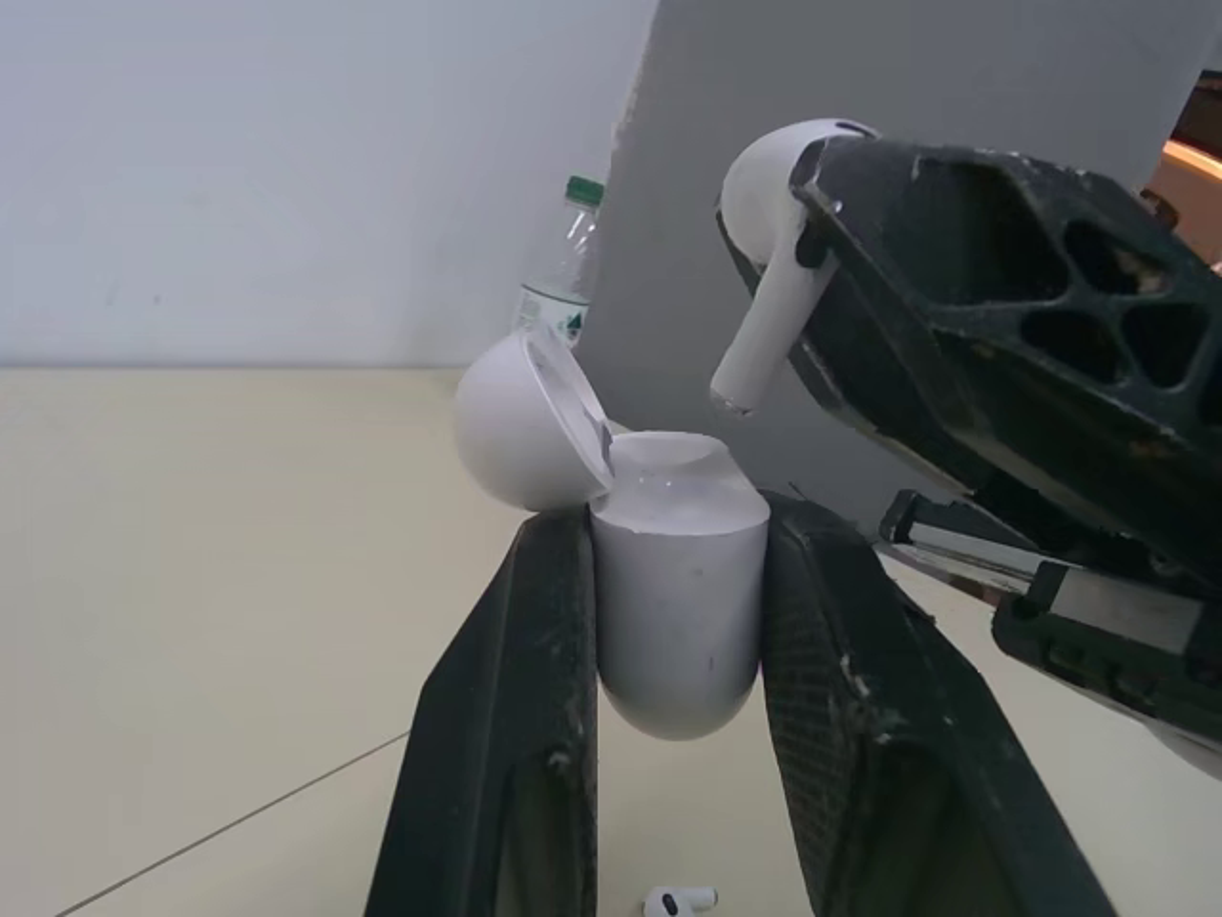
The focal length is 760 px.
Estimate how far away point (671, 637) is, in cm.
8.2
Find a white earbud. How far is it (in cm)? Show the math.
Location: (760, 214)
Edges: (727, 407), (810, 121)
Apparent span = √((810 − 727)² + (407 − 121)²) = 298 px
Real span ≈ 3.0 cm
Depth = focal length × real span / apparent span = 760 × 3.0 / 298 = 7.7 cm
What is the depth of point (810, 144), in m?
0.069
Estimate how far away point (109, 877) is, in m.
0.208
